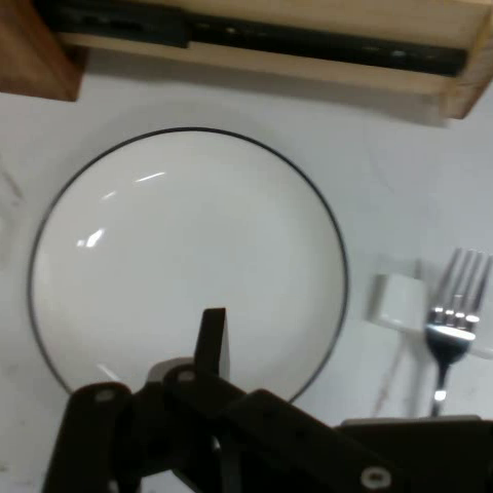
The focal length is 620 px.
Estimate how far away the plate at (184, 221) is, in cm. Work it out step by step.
Physical span ≈ 18.3 cm
Edges: (33, 255), (346, 267)
Span in the image = √((346 − 33)² + (267 − 255)²) = 313 px
Distance = focal length × physical span / span in the image = 620 × 18.3 / 313 = 36.2 cm
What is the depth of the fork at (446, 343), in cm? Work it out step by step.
Physical span ≈ 9.8 cm
Edges: (432, 402), (469, 249)
Span in the image = √((469 − 432)² + (402 − 249)²) = 157 px
Distance = focal length × physical span / span in the image = 620 × 9.8 / 157 = 38.7 cm
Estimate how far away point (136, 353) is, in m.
0.38
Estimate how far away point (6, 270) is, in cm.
39.3
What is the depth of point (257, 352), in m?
0.38
